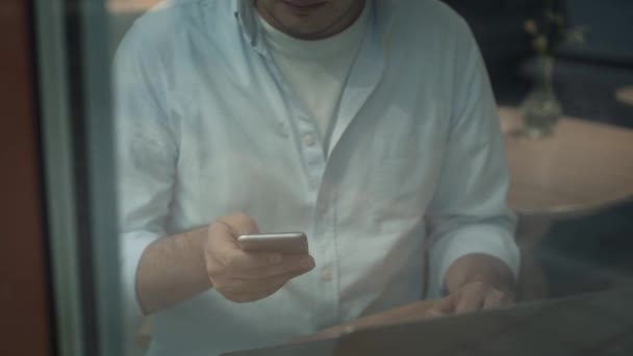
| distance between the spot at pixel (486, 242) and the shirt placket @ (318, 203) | 0.29 meters |
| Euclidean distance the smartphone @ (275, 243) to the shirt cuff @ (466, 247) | 0.36 meters |
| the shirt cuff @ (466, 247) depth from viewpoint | 1.78 meters |
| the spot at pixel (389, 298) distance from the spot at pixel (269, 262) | 0.24 meters |
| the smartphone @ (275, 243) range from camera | 1.56 meters |
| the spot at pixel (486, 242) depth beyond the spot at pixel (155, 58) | 0.24 meters |
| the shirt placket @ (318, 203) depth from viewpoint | 1.64 meters |
